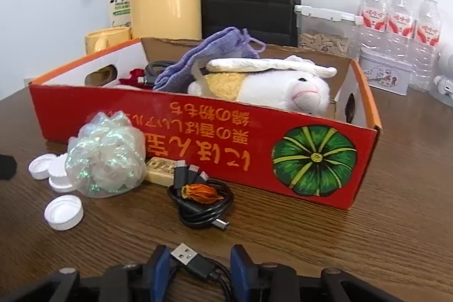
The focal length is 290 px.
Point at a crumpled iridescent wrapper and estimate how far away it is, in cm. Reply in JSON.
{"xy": [106, 156], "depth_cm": 19.9}
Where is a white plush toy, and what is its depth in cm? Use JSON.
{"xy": [282, 85], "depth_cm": 21.1}
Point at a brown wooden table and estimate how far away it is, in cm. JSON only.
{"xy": [415, 234], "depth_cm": 18.0}
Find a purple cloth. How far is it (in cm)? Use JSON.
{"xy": [200, 62], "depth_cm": 23.3}
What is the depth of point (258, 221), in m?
0.20
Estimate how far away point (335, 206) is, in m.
0.21
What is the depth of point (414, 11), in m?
0.40
